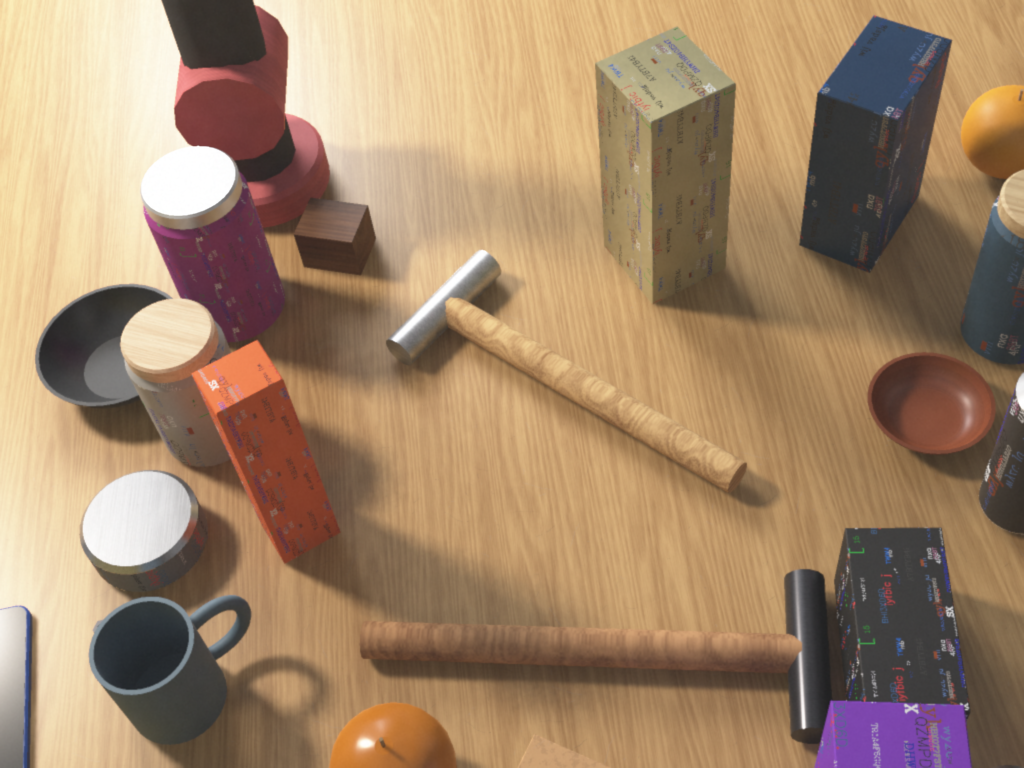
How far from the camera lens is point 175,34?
105.2cm

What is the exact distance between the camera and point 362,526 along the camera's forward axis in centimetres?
99.3

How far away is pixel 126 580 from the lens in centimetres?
95.9

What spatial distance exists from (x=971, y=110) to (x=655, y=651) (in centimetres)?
53.0

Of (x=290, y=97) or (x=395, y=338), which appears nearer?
(x=395, y=338)

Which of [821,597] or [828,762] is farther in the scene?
[821,597]

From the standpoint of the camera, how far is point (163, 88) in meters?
1.29

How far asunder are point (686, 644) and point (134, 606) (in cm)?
35.5

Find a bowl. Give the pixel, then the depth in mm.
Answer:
(931, 403), 1007 mm

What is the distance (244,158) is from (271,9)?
0.29m

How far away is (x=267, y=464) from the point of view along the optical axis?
0.89m

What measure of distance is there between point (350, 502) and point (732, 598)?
283mm

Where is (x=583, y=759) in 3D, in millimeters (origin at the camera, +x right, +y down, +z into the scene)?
(42, 223, 819)

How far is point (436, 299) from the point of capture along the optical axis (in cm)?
107.8

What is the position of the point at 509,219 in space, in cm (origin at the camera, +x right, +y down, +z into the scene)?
(-0.2, -13.8, 115.7)

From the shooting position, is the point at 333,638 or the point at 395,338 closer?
the point at 333,638

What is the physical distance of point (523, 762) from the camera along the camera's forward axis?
2.693ft

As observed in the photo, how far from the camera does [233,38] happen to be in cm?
104.4
